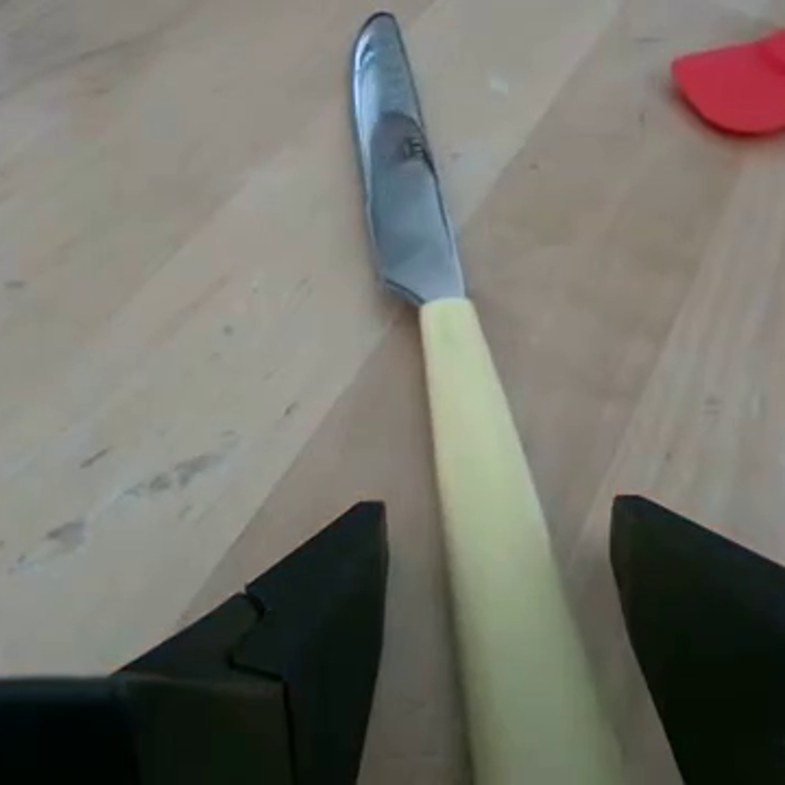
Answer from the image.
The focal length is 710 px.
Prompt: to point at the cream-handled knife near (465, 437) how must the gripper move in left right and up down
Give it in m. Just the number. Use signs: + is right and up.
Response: [-0.004, +0.011]

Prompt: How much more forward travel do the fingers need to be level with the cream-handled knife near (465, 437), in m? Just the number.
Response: 0.008

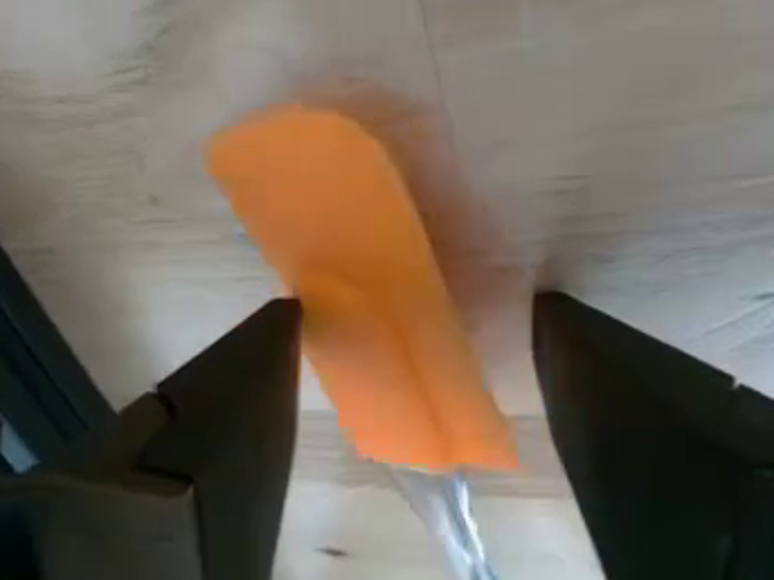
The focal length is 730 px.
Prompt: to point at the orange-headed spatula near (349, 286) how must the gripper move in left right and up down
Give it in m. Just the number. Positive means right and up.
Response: [-0.009, +0.005]

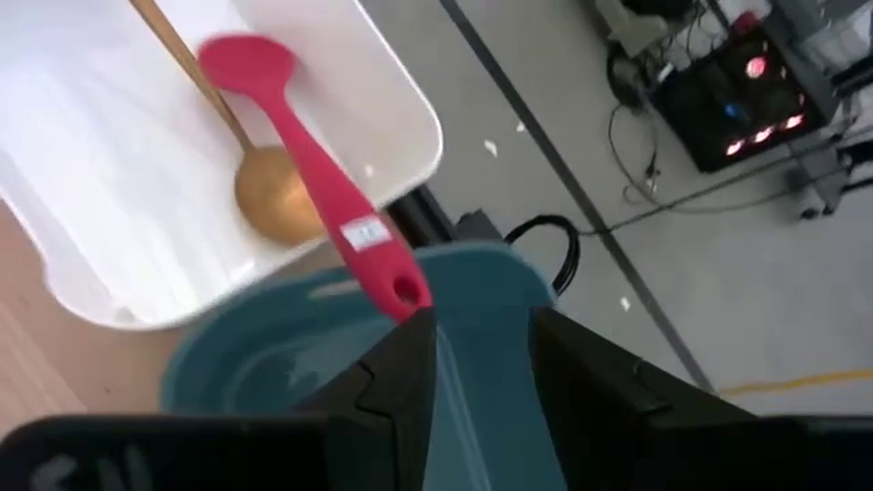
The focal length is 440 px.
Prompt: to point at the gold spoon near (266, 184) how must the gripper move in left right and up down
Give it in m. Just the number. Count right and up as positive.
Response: [-0.087, +0.014]

